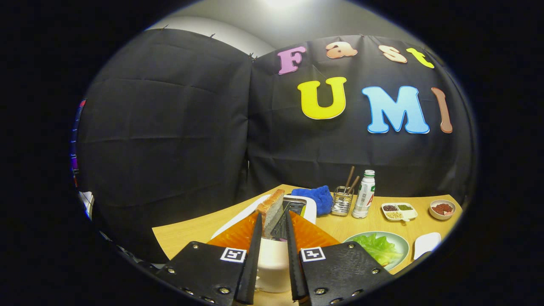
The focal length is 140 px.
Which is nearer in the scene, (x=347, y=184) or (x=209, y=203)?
(x=347, y=184)

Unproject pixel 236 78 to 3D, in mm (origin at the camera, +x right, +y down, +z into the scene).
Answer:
(-330, -759, 941)

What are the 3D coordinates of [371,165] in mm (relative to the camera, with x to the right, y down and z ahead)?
(489, 38, 590)

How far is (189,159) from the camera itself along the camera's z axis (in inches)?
29.52

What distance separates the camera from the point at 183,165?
0.72 m

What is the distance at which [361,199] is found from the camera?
1.322ft

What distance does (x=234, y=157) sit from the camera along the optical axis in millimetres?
1043

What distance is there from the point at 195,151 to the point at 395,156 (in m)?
1.14

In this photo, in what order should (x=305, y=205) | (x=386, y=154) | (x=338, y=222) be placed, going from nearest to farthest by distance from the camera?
(x=305, y=205) < (x=338, y=222) < (x=386, y=154)

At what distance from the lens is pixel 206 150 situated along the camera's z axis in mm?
846

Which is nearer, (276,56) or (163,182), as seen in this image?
(163,182)

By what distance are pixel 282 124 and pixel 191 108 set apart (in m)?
0.62

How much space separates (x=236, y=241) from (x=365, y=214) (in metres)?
0.51

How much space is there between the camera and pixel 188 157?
74.0 cm

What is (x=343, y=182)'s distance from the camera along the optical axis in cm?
69.1

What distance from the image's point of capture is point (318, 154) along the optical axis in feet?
2.56

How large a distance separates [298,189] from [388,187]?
1.608 ft
